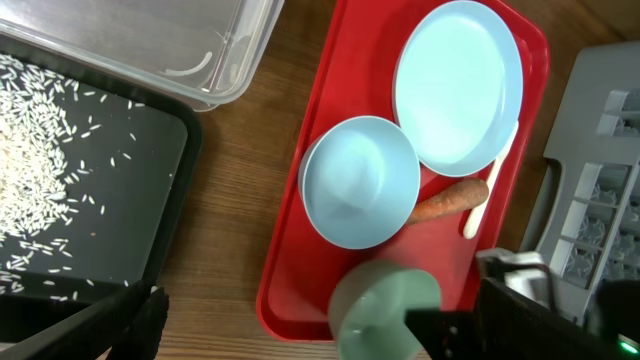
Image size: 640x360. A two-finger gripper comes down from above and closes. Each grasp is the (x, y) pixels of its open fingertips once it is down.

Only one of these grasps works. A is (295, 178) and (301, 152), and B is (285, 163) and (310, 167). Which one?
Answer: B

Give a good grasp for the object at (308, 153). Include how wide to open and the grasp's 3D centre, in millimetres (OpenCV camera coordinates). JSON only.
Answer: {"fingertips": [[290, 148], [316, 158]], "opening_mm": 26, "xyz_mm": [-16, -26, 297]}

